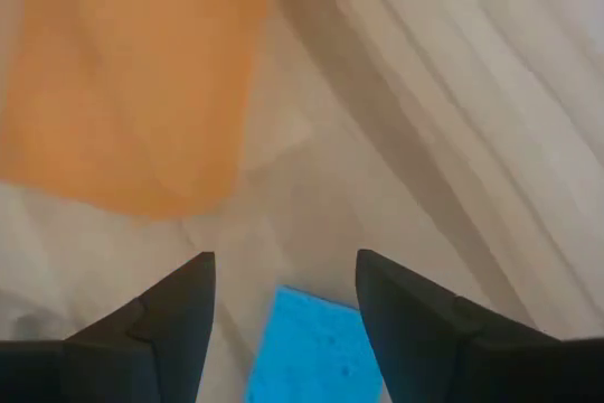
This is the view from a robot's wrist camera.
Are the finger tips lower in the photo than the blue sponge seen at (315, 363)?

no

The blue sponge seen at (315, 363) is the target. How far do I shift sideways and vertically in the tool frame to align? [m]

right by 0.020, down by 0.079

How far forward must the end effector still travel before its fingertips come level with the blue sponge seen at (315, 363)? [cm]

4.2

